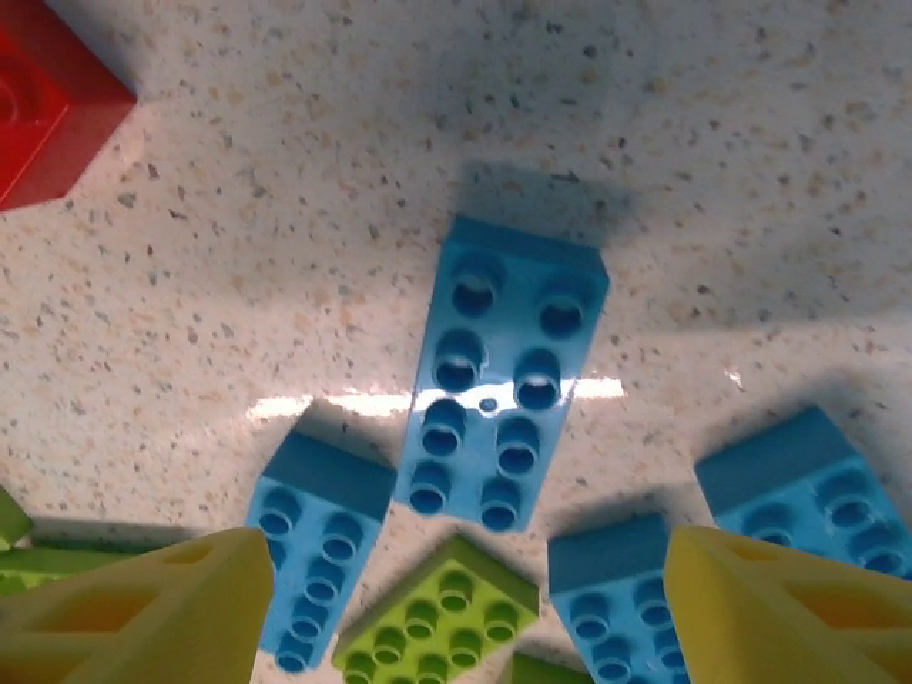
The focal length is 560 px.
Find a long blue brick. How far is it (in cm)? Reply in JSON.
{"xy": [499, 371], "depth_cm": 11.2}
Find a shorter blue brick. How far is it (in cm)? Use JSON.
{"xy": [314, 549], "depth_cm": 13.9}
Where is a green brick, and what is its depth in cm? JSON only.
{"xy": [435, 620], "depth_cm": 15.6}
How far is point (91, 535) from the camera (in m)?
0.174
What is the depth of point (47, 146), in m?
0.105
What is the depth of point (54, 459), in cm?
16.2
